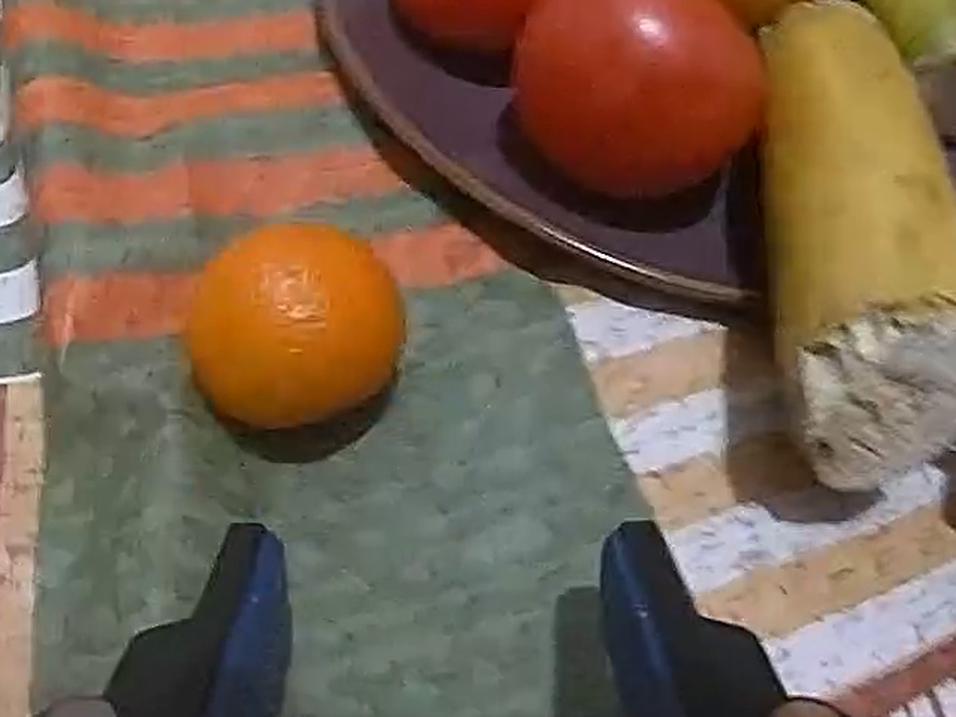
- If an object sitting exactly at the photo's centre swapped places with the small mandarin located at <298, 324>, which way would that object move, right or left?
= left
- Suppose a camera move to centre the small mandarin located at <298, 324> is too small. Which side of centre will the small mandarin located at <298, 324> still be on, left or right?
= left
